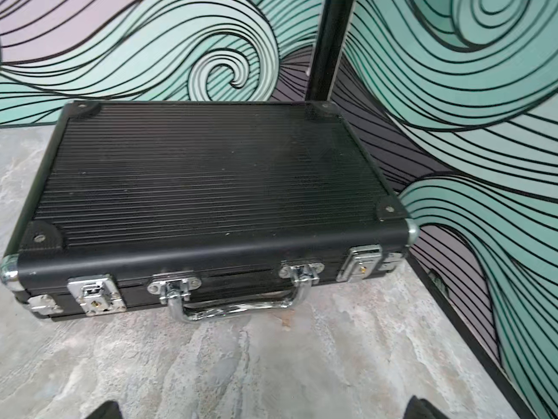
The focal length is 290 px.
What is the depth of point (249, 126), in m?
0.30
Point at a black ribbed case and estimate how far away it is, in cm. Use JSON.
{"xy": [216, 191], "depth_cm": 24.0}
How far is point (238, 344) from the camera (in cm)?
23.0
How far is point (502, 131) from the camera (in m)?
0.26
